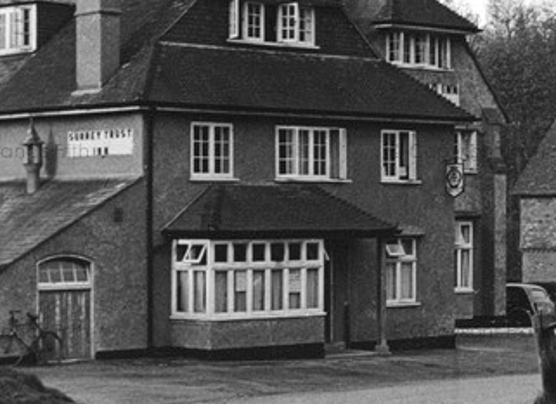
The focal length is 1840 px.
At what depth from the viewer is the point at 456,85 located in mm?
57295

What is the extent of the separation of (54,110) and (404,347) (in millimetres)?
10345

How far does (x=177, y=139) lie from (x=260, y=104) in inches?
83.8

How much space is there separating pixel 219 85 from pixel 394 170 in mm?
5974

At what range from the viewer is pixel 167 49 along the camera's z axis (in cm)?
4178

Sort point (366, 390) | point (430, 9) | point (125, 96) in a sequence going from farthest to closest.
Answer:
point (430, 9), point (125, 96), point (366, 390)

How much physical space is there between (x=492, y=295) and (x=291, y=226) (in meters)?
19.0

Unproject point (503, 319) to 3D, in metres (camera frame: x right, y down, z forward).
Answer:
(7.08, 3.70, 57.98)

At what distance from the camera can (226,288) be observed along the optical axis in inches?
1570

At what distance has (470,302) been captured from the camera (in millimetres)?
56952

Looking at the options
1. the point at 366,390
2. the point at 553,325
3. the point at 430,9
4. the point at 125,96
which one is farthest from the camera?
the point at 430,9

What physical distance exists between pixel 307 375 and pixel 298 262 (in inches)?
165

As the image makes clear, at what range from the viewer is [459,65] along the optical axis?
189ft

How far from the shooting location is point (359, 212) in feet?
139

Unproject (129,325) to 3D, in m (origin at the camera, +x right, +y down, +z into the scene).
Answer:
(-3.24, 2.67, 40.01)

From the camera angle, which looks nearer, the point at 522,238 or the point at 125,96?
the point at 125,96

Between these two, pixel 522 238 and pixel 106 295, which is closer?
pixel 106 295

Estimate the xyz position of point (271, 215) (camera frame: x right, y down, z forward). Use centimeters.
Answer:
(-15, 30, 4024)

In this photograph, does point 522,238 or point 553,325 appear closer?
point 553,325

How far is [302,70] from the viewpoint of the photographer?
1721 inches

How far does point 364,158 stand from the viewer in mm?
44468

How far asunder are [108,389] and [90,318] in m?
6.32

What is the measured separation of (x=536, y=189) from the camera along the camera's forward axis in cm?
7132
